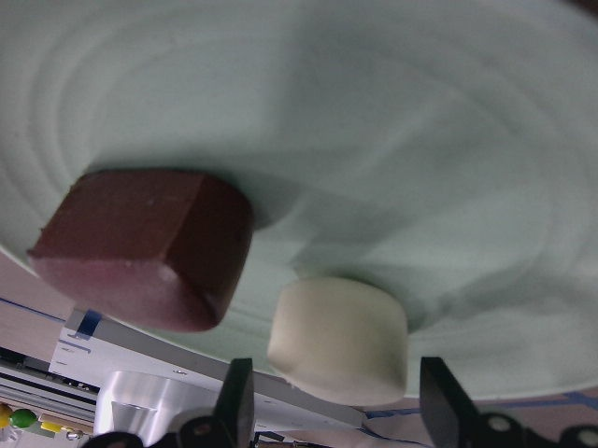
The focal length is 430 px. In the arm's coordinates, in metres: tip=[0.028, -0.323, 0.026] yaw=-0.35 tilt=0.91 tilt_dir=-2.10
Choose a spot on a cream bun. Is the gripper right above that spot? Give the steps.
Cream bun: pixel (341, 341)
Going straight down, the gripper lands at: (334, 380)
Offset right in the image ≈ 0.000 m
Offset up in the image ≈ 0.029 m
Image right, in the arm's axes = (cos(yaw), sin(yaw)) = (cos(-0.35), sin(-0.35)) = (0.939, -0.343)
Image up, in the arm's axes = (-sin(yaw), cos(yaw)) = (0.343, 0.939)
Move = offset right × image right + offset up × image up = 0.000 × (0.939, -0.343) + 0.029 × (0.343, 0.939) = (0.010, 0.027) m
New position = tip + move = (0.028, -0.323) + (0.010, 0.027) = (0.038, -0.296) m
Length of the move = √(0.010² + 0.027²) = 0.029 m
Lined up (within 0.02 m)? 0.029 ≥ 0.02, so no
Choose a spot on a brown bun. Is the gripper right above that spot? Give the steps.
Brown bun: pixel (150, 246)
Going straight down, the gripper lands at: (334, 380)
Offset right in the image ≈ -0.048 m
Offset up in the image ≈ 0.079 m
Image right, in the arm's axes = (cos(yaw), sin(yaw)) = (cos(-0.35), sin(-0.35)) = (0.939, -0.343)
Image up, in the arm's axes = (-sin(yaw), cos(yaw)) = (0.343, 0.939)
Move = offset right × image right + offset up × image up = -0.048 × (0.939, -0.343) + 0.079 × (0.343, 0.939) = (-0.018, 0.091) m
New position = tip + move = (0.028, -0.323) + (-0.018, 0.091) = (0.010, -0.232) m
Length of the move = √((-0.018)² + 0.091²) = 0.093 m
Lined up (within 0.02 m)? 0.093 ≥ 0.02, so no
